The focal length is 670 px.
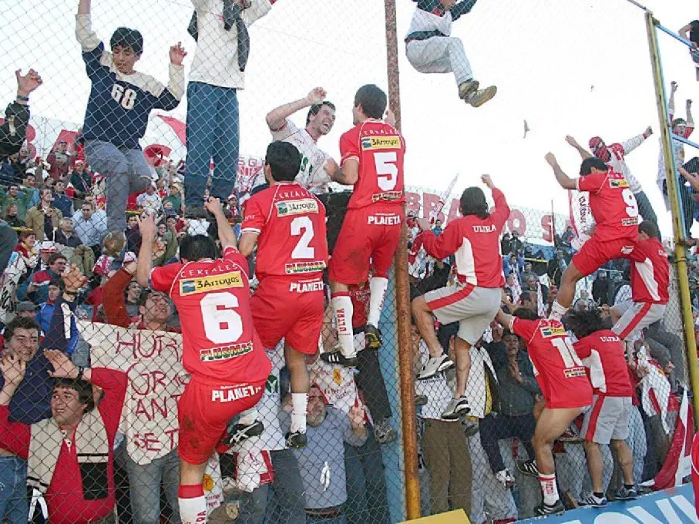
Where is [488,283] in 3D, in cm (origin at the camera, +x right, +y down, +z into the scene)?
(117, 18, 560)

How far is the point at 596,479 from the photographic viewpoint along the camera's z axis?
6.30 meters

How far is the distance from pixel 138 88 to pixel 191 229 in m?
1.27

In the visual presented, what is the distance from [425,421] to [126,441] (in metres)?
2.64

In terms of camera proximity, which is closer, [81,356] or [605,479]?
[81,356]

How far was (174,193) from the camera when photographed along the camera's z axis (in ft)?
23.1

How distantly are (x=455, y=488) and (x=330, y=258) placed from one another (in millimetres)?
2370

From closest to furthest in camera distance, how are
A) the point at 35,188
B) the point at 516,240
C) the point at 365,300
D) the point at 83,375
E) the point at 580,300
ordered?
the point at 83,375, the point at 365,300, the point at 35,188, the point at 580,300, the point at 516,240

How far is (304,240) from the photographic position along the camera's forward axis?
4.53 metres

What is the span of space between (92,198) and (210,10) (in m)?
2.25

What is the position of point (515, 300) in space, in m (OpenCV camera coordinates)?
(2.23, 0.51, 8.99)

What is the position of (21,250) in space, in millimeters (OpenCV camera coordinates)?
(-3255, -111, 6650)

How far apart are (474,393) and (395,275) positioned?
1534 mm

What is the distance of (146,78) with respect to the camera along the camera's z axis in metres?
5.04

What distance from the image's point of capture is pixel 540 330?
6.11 meters

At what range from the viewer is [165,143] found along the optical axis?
697 centimetres

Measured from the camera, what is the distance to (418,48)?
6532 mm

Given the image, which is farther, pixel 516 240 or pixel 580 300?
pixel 516 240

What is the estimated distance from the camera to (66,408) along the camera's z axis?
4.38 metres

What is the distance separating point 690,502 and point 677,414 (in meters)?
1.41

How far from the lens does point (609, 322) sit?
805 cm

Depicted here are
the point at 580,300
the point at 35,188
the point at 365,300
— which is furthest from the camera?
the point at 580,300

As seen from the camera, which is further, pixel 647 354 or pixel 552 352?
pixel 647 354
